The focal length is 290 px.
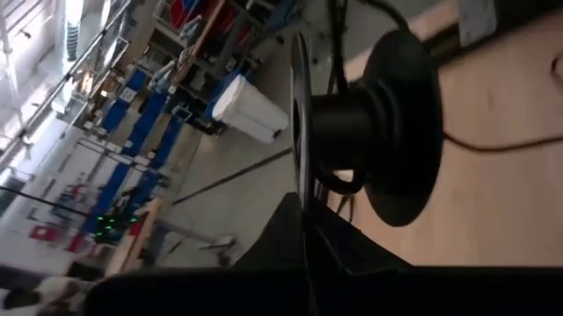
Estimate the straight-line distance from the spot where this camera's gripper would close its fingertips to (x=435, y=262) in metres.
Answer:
0.334

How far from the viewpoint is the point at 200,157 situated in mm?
5001

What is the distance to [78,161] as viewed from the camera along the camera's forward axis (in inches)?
179.90

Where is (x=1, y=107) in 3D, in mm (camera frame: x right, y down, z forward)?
(-3981, -751, 3978)

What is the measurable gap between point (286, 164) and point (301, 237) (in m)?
2.434

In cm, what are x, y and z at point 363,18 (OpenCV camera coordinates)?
(71.7, -126.6, 251.8)

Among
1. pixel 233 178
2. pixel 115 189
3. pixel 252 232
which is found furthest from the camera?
pixel 115 189

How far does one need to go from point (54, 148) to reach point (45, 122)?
0.460 m

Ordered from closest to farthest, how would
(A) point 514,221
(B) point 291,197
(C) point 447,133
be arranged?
(B) point 291,197 < (A) point 514,221 < (C) point 447,133

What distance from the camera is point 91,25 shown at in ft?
15.304

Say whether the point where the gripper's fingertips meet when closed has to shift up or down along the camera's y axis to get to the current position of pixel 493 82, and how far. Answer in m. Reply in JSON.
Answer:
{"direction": "up", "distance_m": 0.134}

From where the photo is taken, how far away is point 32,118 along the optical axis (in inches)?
174.05

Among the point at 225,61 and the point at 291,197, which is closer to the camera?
the point at 291,197

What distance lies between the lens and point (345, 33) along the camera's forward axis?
2692 mm

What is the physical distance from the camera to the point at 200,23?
355.1 cm

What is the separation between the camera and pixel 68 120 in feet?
15.370

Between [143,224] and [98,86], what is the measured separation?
3.906 meters

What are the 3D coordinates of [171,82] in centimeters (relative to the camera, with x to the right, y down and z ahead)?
(-140.0, -98.9, 356.0)

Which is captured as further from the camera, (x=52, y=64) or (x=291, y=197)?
(x=52, y=64)

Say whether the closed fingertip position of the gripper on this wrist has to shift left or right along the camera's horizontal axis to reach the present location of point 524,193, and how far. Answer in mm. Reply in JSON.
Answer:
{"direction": "right", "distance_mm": 265}

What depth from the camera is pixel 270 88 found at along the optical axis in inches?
145.18

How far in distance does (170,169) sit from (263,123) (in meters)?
3.178

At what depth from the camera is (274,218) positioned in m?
0.084

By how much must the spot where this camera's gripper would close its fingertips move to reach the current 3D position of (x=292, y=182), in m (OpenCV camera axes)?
(0.063, 0.154, 2.178)

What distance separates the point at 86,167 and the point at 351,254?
5580 millimetres

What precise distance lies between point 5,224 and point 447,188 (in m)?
5.604

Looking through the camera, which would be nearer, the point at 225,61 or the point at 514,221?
the point at 514,221
